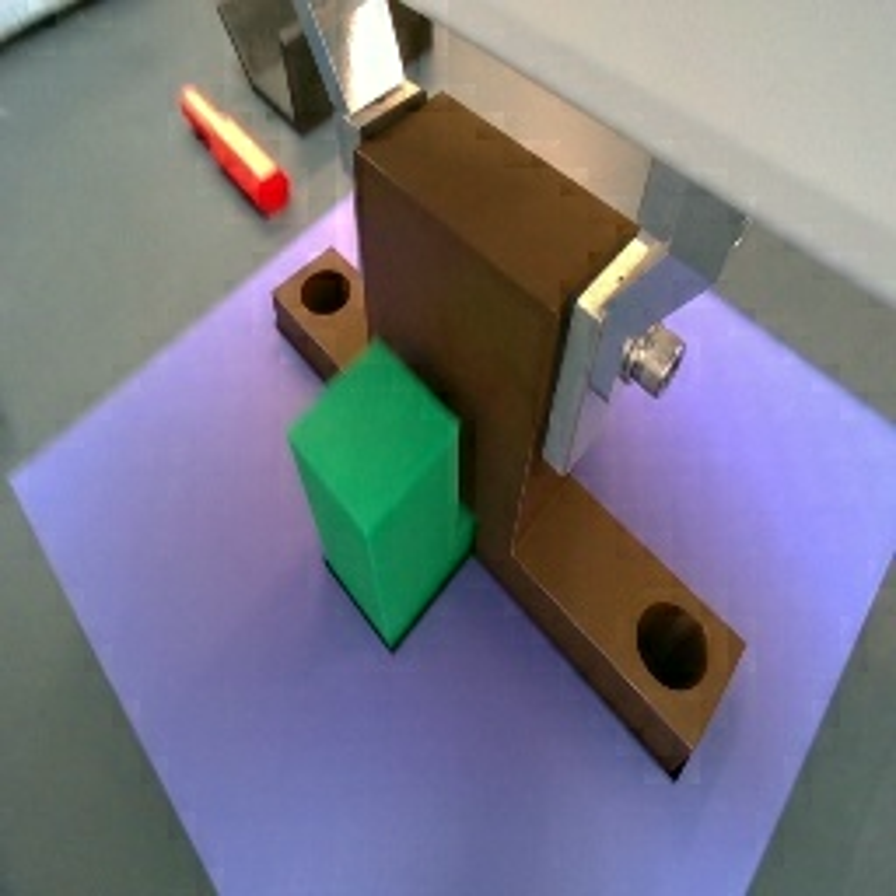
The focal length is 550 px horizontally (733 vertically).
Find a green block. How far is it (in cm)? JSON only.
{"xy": [379, 491], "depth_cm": 12.3}
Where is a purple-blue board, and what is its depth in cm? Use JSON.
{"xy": [211, 666], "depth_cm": 16.3}
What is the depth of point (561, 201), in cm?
13.0
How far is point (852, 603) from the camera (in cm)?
16.7
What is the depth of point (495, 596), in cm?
17.1
